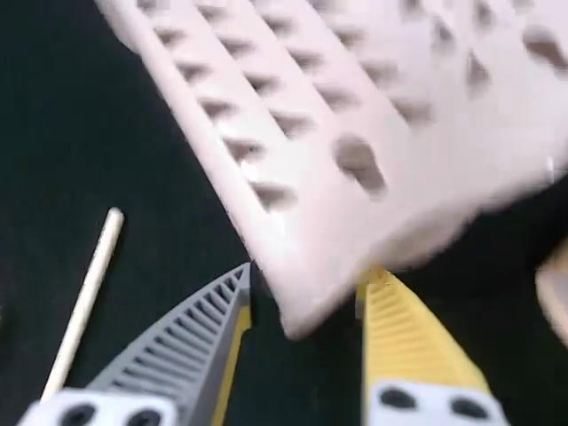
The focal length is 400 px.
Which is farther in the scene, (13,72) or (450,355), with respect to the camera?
(13,72)

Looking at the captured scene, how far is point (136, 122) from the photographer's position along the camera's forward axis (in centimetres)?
20.8

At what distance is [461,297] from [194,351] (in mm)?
132

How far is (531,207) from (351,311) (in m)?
0.099

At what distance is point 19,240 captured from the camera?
18.9cm

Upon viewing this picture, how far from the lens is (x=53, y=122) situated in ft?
0.687

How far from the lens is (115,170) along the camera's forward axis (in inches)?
7.83

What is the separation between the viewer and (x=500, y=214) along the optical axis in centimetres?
18.8

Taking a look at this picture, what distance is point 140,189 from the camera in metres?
0.195

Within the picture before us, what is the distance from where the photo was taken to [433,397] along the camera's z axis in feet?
0.239

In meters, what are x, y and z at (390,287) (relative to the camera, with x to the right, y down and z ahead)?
(0.033, 0.022, 0.115)

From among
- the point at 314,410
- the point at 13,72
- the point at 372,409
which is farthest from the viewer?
the point at 13,72

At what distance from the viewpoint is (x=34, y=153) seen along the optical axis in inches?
8.01

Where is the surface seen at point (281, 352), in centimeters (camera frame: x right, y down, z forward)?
(0.3, 6.1, 17.0)

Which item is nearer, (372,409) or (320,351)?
(372,409)

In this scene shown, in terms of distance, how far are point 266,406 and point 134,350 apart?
0.308 ft

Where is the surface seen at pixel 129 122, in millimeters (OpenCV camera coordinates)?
(-74, -44, 208)

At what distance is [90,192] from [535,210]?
21.0cm

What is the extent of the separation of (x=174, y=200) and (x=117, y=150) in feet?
0.134

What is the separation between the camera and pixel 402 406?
0.075 meters

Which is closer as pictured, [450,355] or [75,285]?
[450,355]

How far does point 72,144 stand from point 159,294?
9.1 cm

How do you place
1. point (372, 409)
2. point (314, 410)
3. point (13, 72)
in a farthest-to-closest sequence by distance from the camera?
point (13, 72)
point (314, 410)
point (372, 409)
